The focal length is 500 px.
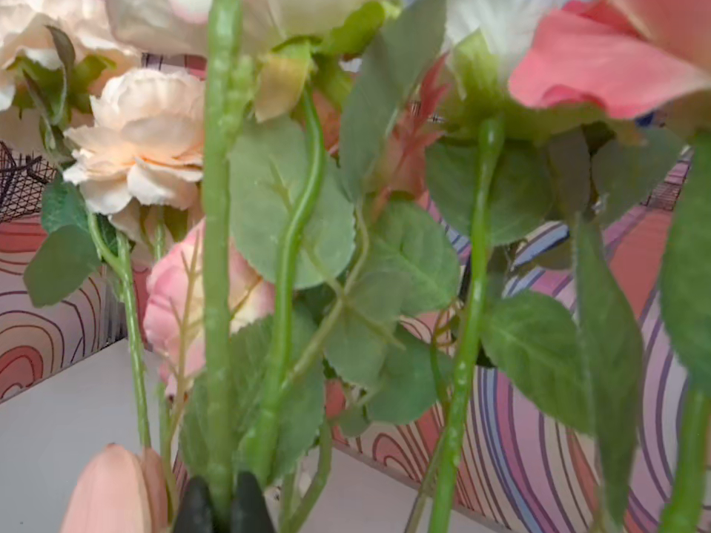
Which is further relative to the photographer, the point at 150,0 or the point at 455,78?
the point at 455,78

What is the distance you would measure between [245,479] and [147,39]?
10.1 cm

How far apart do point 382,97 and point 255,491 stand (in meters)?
0.091

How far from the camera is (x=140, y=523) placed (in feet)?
0.435

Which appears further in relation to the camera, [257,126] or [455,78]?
[455,78]

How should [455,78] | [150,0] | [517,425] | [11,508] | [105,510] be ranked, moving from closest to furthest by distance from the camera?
[150,0], [105,510], [455,78], [11,508], [517,425]

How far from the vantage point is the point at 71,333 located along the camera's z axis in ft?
2.393

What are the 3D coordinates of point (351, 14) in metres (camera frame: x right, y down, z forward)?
(-0.001, -0.058, 0.123)

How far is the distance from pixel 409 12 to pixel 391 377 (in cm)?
11.3

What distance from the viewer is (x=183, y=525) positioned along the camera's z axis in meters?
0.078

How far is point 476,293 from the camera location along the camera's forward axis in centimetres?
17.2

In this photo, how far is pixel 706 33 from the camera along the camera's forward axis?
0.384 ft

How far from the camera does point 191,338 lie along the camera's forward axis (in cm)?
14.3

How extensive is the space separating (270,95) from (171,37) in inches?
1.17

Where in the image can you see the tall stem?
(226, 83)

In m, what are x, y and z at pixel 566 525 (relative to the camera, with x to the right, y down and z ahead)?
(0.211, 0.258, 0.651)

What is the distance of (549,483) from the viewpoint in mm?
650

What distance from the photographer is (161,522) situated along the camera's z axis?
13.7 cm
